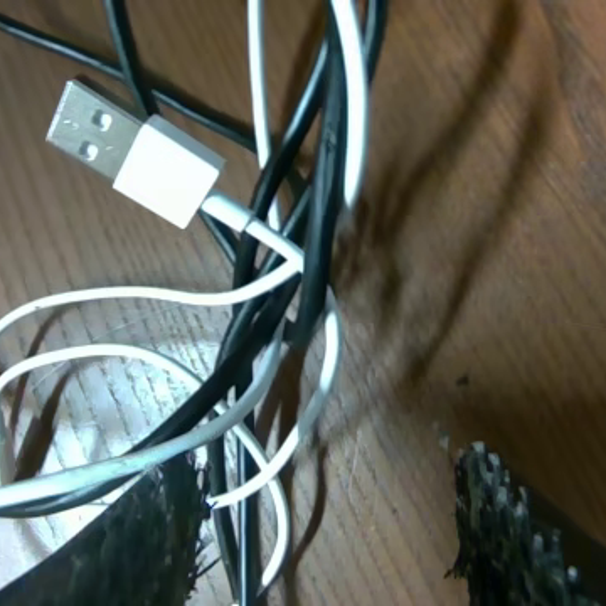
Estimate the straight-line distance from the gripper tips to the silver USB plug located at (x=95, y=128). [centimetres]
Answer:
About 7.4 centimetres straight-line.
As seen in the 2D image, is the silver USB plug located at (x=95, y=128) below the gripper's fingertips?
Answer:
No.
